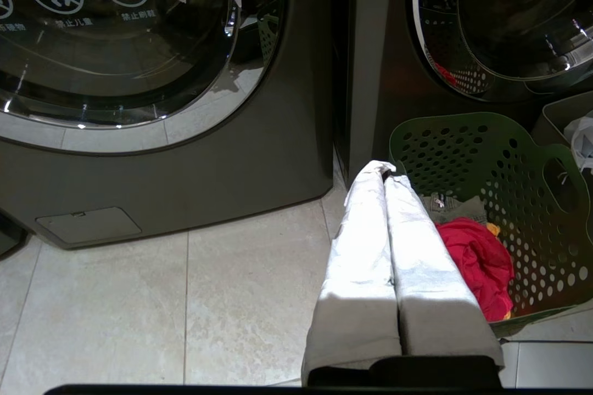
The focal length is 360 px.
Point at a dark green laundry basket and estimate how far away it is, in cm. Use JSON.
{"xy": [492, 159], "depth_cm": 75.2}
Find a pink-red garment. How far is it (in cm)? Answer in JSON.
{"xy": [476, 258], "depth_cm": 65.8}
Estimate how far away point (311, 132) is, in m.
0.72
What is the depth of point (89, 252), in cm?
82.2
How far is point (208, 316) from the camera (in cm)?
75.0
